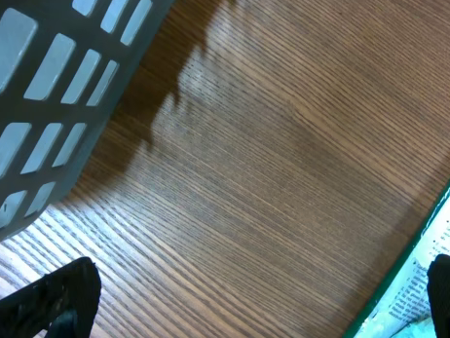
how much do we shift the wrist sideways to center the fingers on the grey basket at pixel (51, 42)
For the grey basket at pixel (51, 42): 84 millimeters to the left.

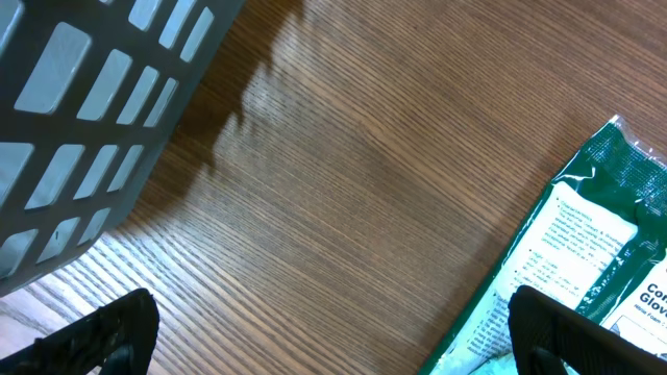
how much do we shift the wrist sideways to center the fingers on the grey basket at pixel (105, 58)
For the grey basket at pixel (105, 58): 84 millimeters to the left.

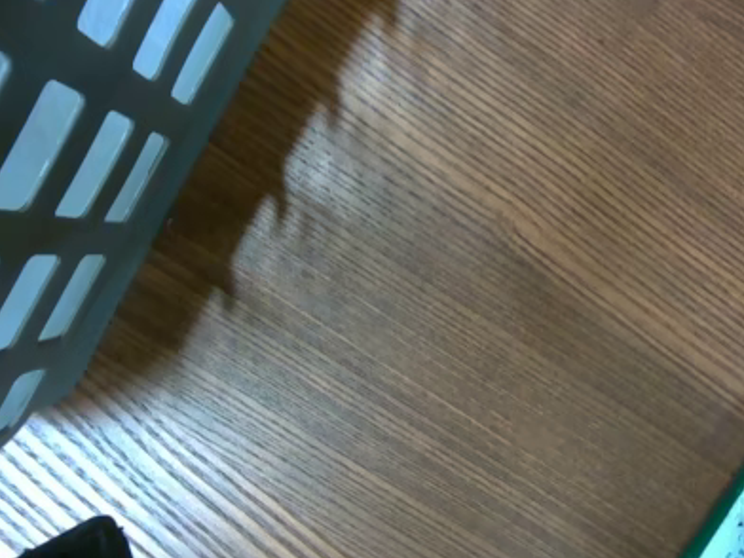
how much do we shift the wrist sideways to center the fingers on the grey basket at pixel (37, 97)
For the grey basket at pixel (37, 97): 85 millimeters to the left.

